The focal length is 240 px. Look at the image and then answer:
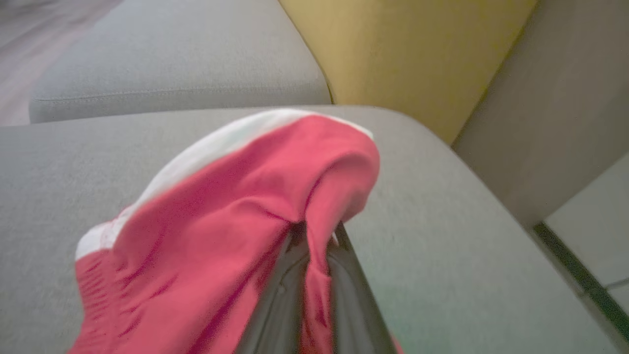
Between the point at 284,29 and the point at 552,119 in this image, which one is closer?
the point at 552,119

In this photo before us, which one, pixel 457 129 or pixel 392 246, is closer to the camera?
pixel 392 246

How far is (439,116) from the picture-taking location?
50.4 cm

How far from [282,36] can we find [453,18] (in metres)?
0.423

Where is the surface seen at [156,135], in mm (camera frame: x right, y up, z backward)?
(-180, 69, -271)

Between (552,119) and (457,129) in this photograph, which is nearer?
(552,119)

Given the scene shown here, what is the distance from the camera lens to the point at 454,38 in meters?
0.386

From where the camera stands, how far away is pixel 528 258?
223 millimetres

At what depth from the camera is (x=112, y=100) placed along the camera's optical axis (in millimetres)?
393

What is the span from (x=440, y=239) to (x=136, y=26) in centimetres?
78.4

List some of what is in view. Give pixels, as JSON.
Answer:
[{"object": "garment", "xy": [221, 236]}]

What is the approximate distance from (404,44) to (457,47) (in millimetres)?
99

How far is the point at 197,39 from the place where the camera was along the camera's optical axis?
523 millimetres

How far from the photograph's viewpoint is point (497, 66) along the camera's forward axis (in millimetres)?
446

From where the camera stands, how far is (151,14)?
62.6 cm

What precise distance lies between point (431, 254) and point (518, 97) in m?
0.456

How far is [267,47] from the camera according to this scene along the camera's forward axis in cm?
55.0

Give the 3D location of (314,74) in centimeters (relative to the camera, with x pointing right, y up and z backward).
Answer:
(0.0, 26.7, -52.3)
